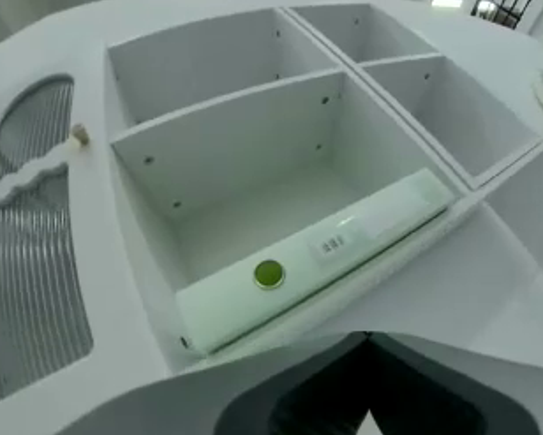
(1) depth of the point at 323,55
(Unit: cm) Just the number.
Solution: 46.2
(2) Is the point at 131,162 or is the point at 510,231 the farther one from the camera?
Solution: point at 510,231
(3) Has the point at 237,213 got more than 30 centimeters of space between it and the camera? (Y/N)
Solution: Y.
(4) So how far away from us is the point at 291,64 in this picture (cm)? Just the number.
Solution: 60.0
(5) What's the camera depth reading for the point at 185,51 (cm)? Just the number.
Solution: 58.1
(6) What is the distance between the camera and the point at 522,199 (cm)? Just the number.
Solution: 42.7
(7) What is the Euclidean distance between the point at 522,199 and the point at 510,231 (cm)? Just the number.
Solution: 10.8
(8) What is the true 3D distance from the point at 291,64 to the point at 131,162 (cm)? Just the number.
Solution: 42.9
